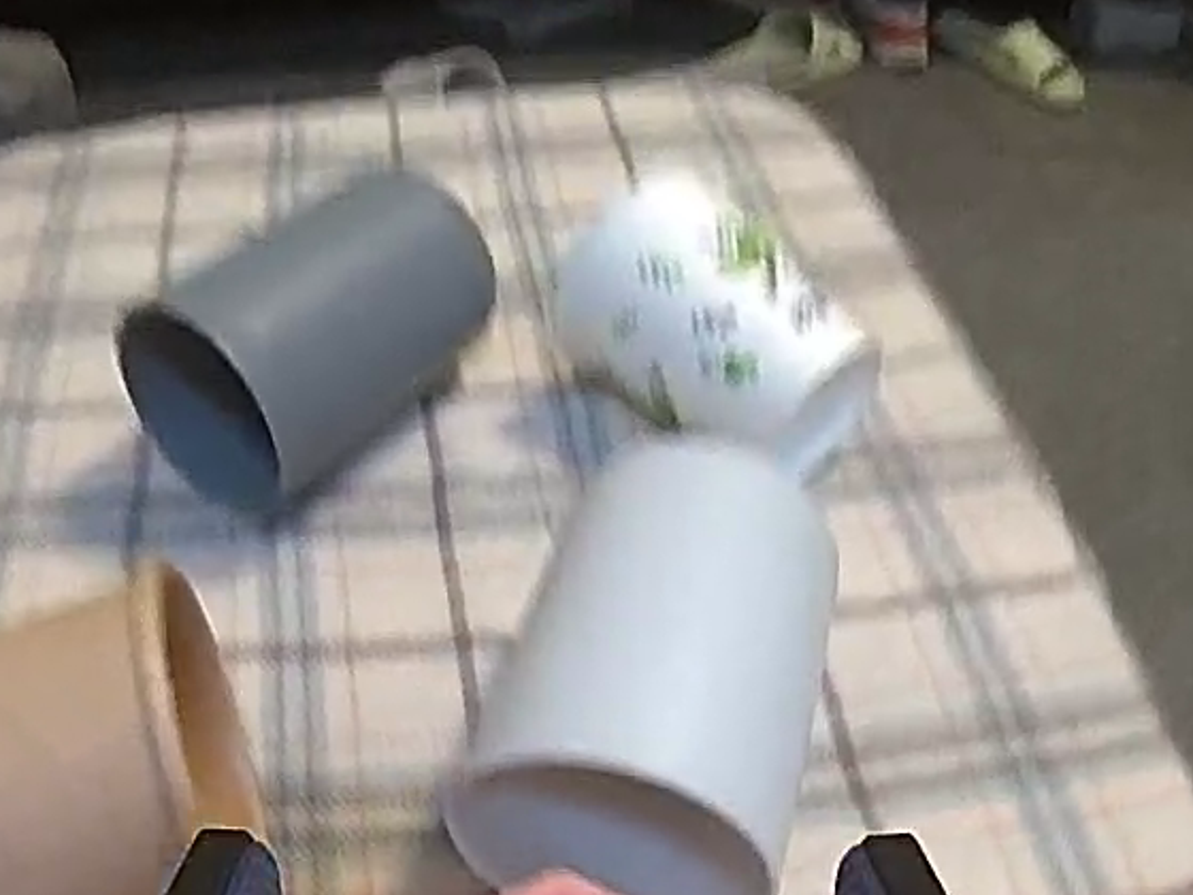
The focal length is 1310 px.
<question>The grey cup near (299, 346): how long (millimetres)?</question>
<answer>approximately 118 millimetres</answer>
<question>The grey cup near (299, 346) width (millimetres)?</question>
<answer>approximately 66 millimetres</answer>
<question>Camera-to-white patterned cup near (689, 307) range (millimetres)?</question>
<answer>approximately 366 millimetres</answer>
